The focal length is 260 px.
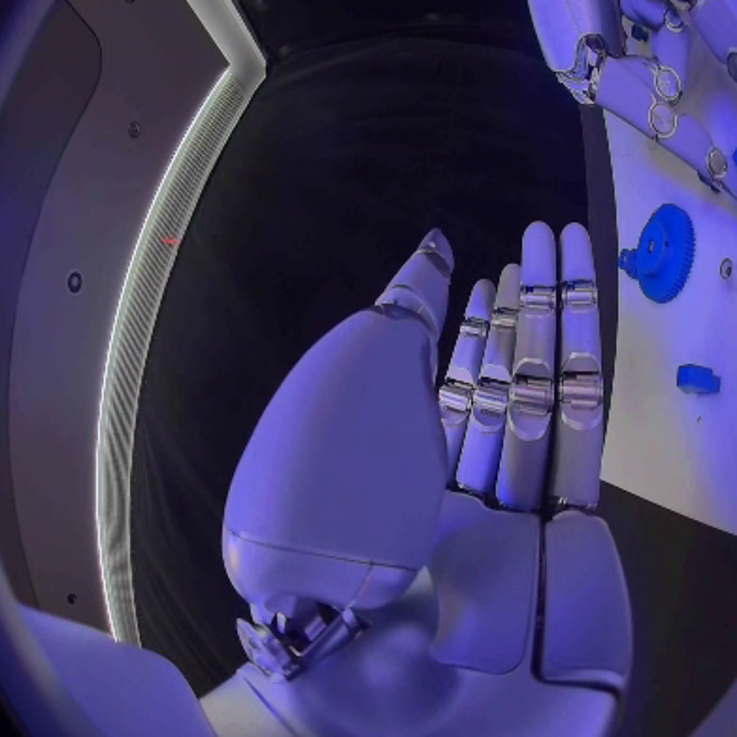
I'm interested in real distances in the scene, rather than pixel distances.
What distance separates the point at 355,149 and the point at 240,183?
0.546m

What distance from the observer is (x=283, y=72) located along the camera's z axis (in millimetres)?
977

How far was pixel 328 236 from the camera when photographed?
65.7 cm

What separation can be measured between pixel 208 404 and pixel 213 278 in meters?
0.370

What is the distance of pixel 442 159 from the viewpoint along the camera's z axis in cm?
55.5

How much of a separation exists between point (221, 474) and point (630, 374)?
0.916m

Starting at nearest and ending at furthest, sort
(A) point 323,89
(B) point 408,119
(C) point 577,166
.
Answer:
(C) point 577,166 < (B) point 408,119 < (A) point 323,89

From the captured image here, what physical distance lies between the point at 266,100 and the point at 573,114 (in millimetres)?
1343

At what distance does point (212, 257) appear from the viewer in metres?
0.879

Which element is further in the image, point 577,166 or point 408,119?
point 408,119

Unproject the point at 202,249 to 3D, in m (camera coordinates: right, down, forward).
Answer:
(-0.712, -0.378, 0.922)

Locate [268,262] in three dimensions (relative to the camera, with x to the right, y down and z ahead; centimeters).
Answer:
(-31.2, -25.1, 73.4)

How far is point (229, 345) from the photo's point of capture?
75.7 centimetres

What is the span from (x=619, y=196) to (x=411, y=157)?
1.800 feet

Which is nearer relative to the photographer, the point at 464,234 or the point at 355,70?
the point at 464,234

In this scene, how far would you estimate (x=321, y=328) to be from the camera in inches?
24.80

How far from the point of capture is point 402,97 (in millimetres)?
634

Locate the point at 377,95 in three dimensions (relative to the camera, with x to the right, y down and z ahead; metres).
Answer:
(0.007, -0.741, 0.675)

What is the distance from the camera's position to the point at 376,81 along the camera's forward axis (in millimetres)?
690

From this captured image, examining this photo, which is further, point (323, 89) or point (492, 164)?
point (323, 89)

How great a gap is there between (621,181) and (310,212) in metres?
0.735

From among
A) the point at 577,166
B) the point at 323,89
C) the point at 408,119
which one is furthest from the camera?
the point at 323,89

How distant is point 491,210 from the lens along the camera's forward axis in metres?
0.493
